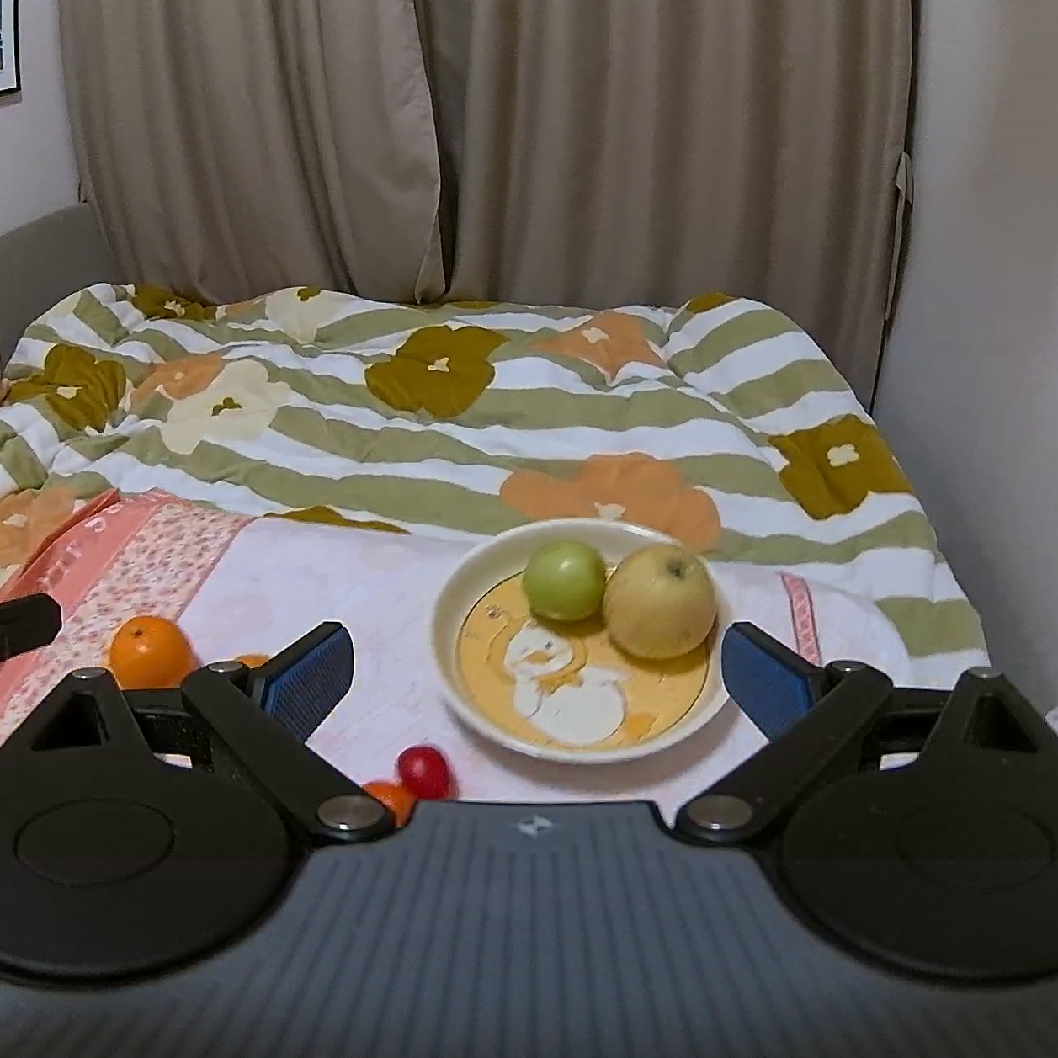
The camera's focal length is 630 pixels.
farther object (the small red fruit at (425, 773) | the cream plate at (455, 638)): The cream plate
the yellow apple at (660, 602) camera range: 0.355m
required jaw opening for the green apple at (564, 580): 0.055m
the green apple at (564, 580) depth from viewpoint: 0.389m
